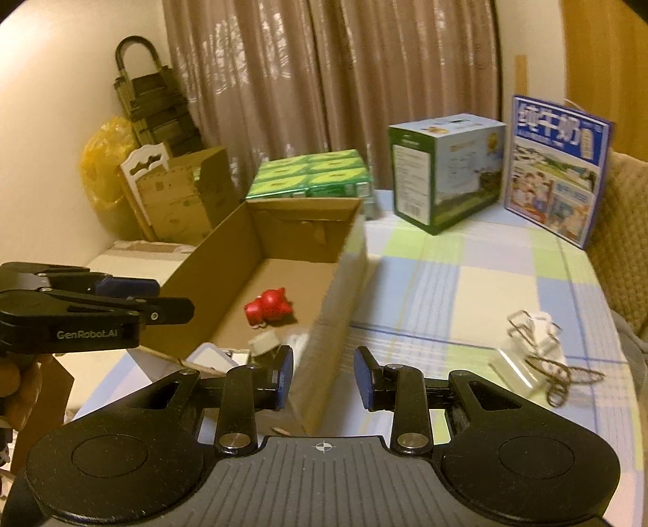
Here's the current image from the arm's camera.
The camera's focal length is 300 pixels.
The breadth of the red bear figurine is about 0.042 m.
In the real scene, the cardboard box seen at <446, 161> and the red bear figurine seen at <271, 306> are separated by 0.394 m, point to point.
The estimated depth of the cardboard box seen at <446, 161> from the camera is 0.488 m.
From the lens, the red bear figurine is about 0.431 m away.
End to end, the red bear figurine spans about 0.066 m.
